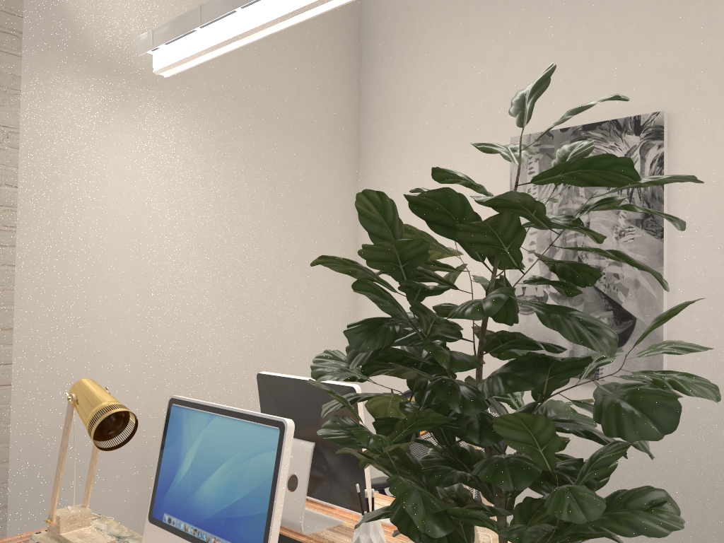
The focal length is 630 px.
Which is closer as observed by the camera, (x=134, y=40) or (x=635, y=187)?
(x=635, y=187)

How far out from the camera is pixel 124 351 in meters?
2.77

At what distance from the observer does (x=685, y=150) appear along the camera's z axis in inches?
105

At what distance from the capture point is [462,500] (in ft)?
2.38

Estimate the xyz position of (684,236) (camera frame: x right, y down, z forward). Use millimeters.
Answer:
(1372, -190, 2670)

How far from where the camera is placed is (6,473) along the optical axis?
2.41 metres

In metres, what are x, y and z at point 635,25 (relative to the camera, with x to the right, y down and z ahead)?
(1.23, -1.16, 2.83)

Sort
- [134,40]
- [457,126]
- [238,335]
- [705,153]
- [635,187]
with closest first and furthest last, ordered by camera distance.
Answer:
[635,187] → [705,153] → [134,40] → [238,335] → [457,126]

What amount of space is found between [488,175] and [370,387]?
1.44 meters

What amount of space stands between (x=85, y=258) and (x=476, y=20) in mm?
2340

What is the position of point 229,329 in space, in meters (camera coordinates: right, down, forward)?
(-0.67, 0.25, 3.19)

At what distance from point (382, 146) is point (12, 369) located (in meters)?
2.33

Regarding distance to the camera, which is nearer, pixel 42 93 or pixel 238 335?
pixel 42 93

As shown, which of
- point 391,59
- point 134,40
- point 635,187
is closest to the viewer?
point 635,187

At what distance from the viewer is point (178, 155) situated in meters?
2.98

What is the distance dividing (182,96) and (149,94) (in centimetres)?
18

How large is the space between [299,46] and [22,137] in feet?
5.46

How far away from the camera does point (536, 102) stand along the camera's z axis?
3141 mm

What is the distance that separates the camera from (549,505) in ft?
1.84

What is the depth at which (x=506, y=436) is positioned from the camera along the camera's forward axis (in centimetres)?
61

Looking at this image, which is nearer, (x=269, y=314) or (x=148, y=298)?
(x=148, y=298)

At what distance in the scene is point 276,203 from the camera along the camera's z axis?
3432mm

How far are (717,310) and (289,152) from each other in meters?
2.25
